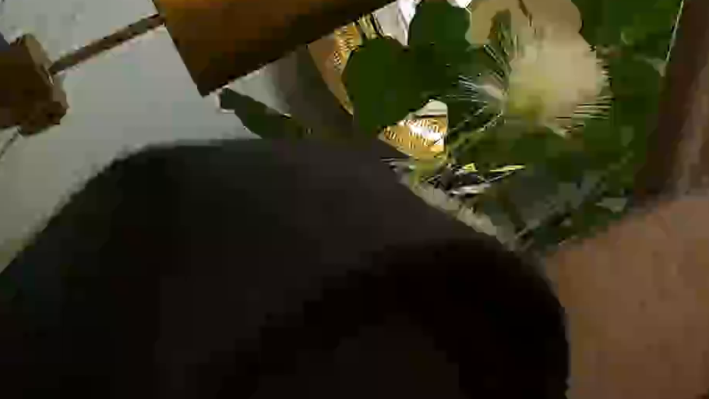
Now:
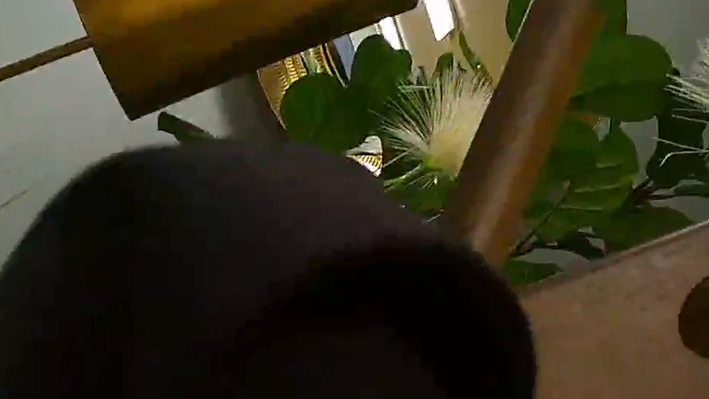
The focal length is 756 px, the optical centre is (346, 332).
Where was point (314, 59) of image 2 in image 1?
[369, 26]
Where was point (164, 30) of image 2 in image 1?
[232, 2]
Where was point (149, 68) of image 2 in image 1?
[218, 42]
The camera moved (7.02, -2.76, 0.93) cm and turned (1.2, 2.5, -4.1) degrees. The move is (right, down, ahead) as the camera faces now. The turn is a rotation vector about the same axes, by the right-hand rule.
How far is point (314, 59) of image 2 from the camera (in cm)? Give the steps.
In image 1: (369, 26)
Lens distortion: small
Corrected for the turn = (369, 26) rotated by (-1.2, -2.5, 4.1) degrees = (357, 46)
Shift in x = 357 - 314 = 43 px
Pixels from centre = 357 - 346 = 11 px
Depth = (focal length * move right - pixels from centre * move ahead) / shift = (756 * 7.02 - 11 * 0.93) / 43 = (5307.12 - 10.23) / 43 = 5296.89 / 43 = 123.2 cm
